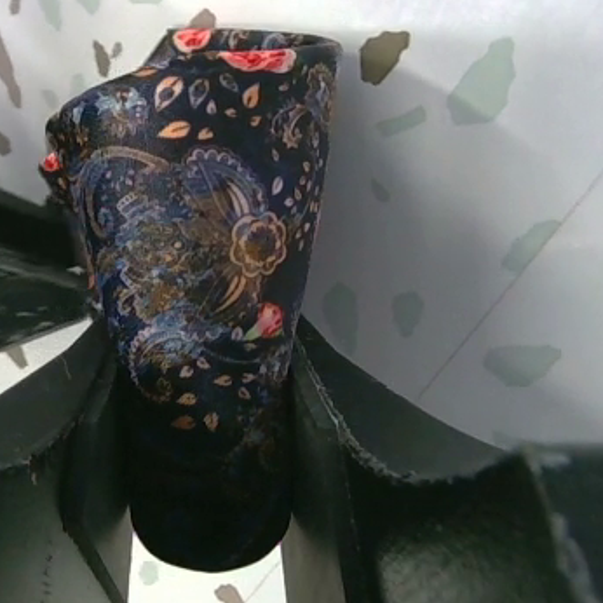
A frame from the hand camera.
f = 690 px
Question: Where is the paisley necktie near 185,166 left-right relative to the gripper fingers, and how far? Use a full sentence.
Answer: With respect to the gripper tips, the lateral displacement of the paisley necktie near 185,166 is 0.002m to the left.

